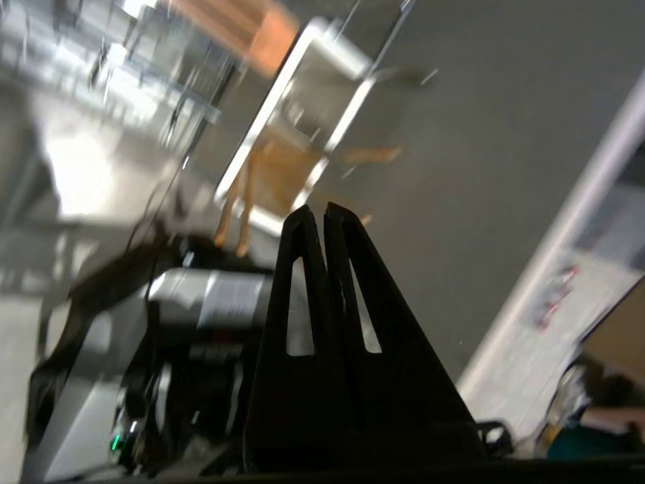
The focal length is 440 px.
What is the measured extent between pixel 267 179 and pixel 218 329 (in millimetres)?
485

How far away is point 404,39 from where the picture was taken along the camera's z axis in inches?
14.83

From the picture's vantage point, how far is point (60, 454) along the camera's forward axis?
2.370 ft

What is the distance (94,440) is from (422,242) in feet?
2.431

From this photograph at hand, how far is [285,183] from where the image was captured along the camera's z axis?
0.394 m

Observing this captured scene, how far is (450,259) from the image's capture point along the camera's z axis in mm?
284

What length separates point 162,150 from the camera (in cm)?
89.4

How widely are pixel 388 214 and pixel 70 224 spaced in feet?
2.518

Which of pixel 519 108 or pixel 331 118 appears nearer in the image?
pixel 519 108

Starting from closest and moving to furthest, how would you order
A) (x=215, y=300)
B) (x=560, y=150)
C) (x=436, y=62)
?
(x=560, y=150), (x=436, y=62), (x=215, y=300)

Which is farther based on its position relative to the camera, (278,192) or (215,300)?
(215,300)

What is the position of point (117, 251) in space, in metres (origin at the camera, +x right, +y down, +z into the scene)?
(-0.448, 0.019, 0.912)

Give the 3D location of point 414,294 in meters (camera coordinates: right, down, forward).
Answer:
(0.059, 0.035, 0.295)

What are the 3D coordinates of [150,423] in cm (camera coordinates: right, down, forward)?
(-33.0, 34.5, 80.1)

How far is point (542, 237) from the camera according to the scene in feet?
0.823

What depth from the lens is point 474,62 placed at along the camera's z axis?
0.322 m

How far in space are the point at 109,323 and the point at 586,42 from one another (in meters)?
0.712

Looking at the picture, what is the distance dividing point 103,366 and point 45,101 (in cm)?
49.4

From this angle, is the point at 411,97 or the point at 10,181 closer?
the point at 411,97

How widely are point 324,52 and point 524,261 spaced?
0.747 ft

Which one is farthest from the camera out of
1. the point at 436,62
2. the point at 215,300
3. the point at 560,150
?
the point at 215,300

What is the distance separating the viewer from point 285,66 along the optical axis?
342mm

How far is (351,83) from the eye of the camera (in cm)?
39.1
